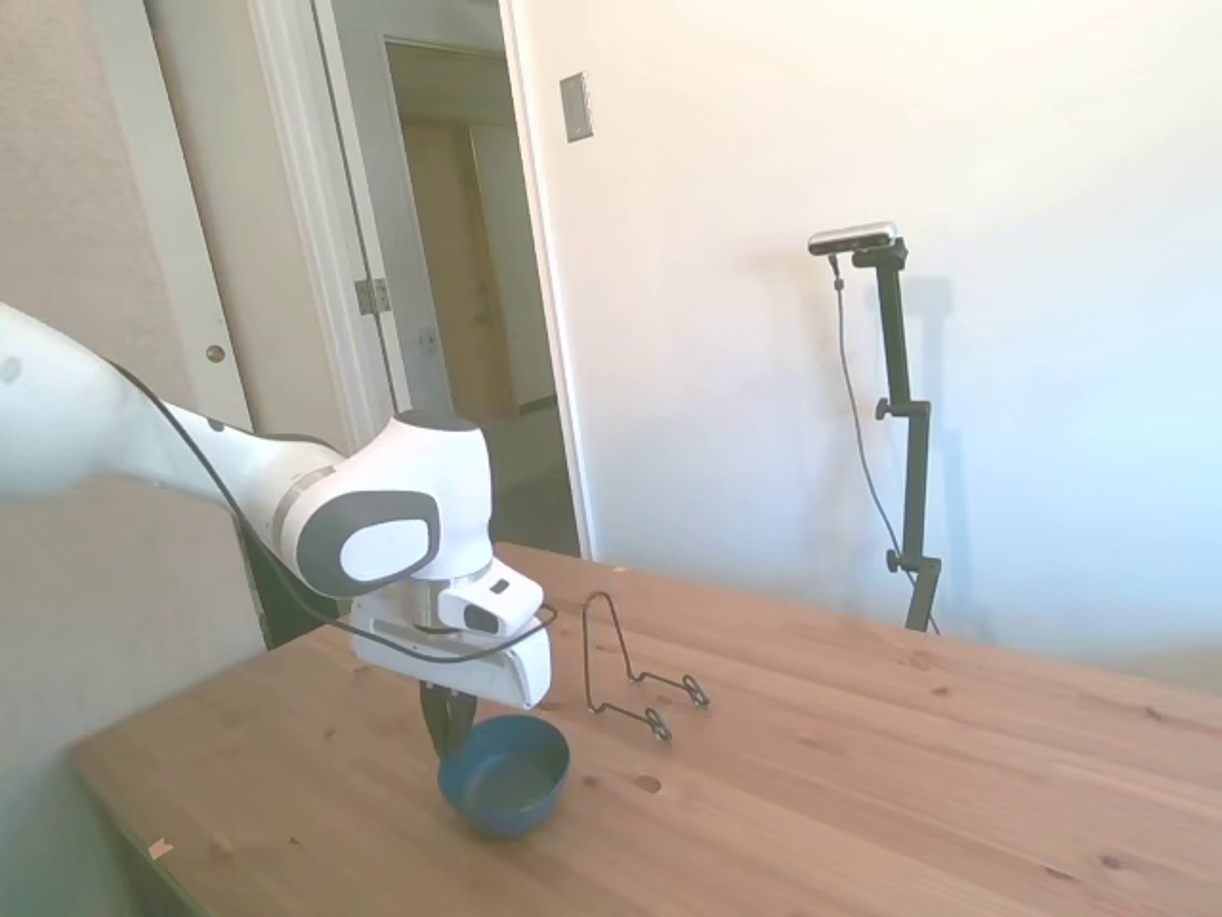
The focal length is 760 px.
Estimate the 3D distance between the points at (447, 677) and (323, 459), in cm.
22.7
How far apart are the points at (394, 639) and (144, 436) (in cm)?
27.8
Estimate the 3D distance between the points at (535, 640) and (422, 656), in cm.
11.5
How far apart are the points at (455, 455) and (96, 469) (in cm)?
23.7
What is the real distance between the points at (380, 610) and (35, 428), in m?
0.344
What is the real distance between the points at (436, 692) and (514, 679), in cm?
10.0
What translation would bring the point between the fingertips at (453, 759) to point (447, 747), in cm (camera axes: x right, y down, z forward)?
-0.3, -1.5, -1.0
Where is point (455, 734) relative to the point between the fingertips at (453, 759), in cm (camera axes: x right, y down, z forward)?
0.7, -3.4, -2.7
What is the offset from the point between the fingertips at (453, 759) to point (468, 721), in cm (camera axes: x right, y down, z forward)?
1.9, -4.4, -2.0
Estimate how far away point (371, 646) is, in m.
0.712
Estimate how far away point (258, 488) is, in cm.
60.4
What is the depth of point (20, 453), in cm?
40.0
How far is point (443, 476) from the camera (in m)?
0.599
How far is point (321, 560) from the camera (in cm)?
54.2
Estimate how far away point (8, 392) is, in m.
0.389
